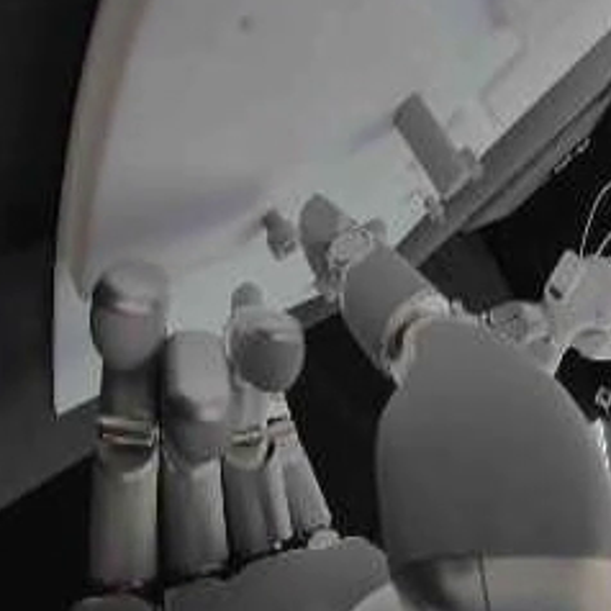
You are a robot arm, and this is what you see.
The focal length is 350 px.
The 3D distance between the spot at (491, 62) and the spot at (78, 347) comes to 26cm.
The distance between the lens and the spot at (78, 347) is 15cm.
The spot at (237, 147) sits 11cm from the camera.
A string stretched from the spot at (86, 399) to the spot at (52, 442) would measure 7cm.
